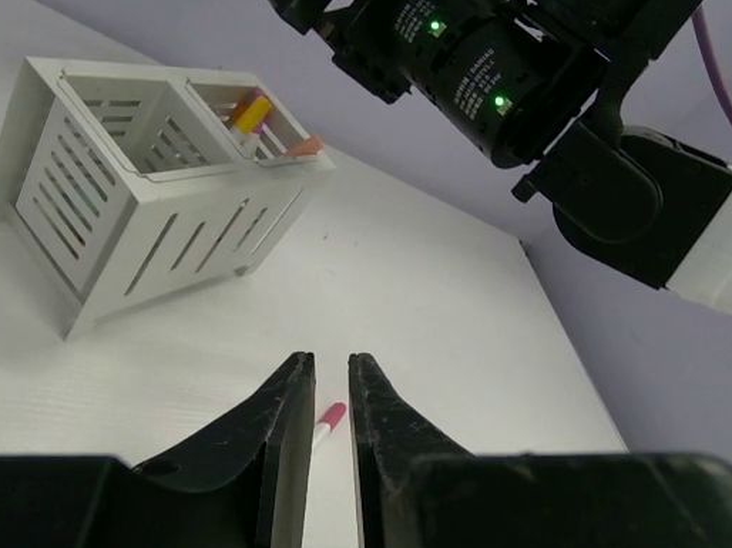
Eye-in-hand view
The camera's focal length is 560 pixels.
the organiser at (127, 194) camera distance: 283 millimetres
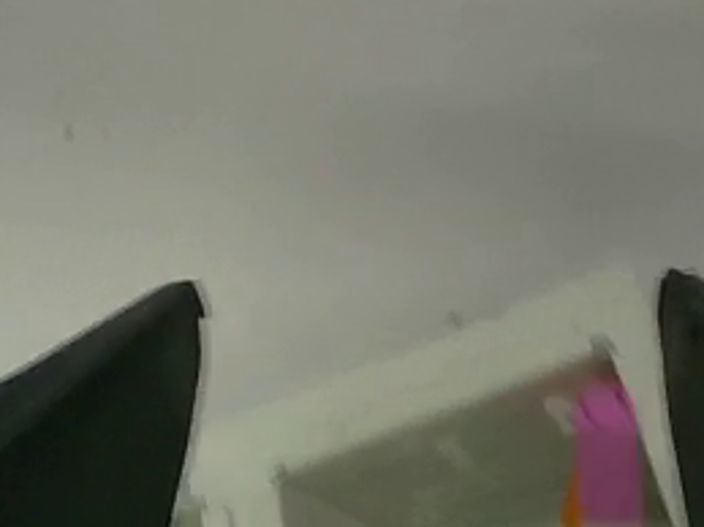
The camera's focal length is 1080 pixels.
the magenta cap at (604, 444) camera distance: 207 millimetres
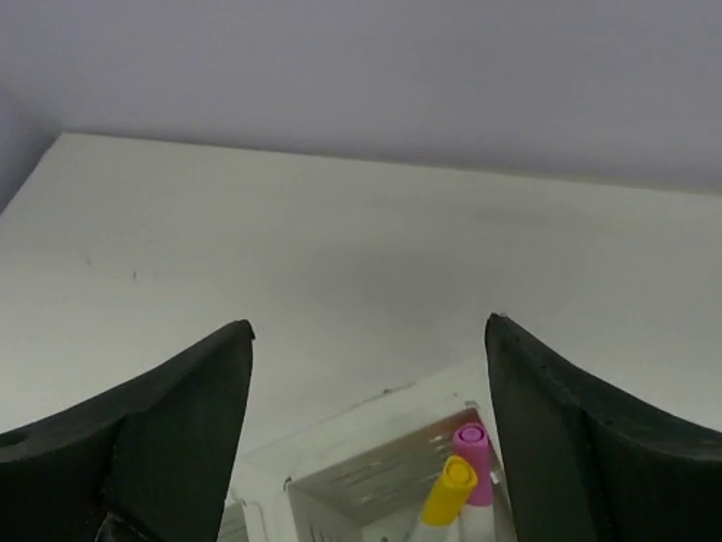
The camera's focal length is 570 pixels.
point (446, 317) camera distance: 369 millimetres
